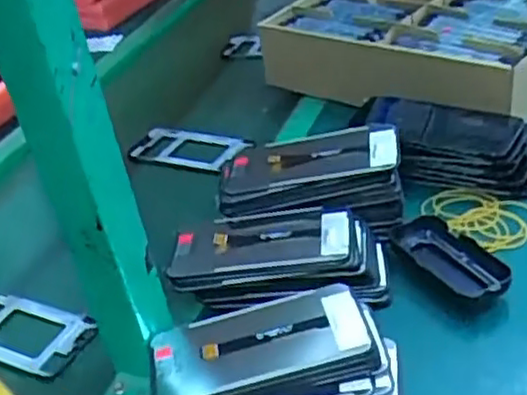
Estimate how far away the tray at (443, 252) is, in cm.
59.3
